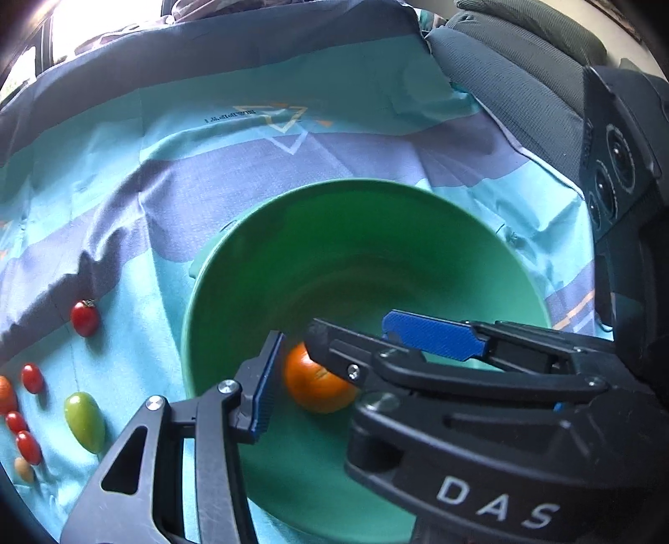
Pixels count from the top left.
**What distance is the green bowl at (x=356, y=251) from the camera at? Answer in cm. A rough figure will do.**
about 19 cm

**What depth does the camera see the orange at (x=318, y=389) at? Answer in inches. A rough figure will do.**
about 5 in

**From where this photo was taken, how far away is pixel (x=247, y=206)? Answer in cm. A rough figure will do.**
about 24 cm

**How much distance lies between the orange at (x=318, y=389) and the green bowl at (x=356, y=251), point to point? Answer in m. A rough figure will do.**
about 0.10 m

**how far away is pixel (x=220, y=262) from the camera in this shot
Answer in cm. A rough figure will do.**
about 12 cm

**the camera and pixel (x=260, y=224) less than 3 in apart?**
no

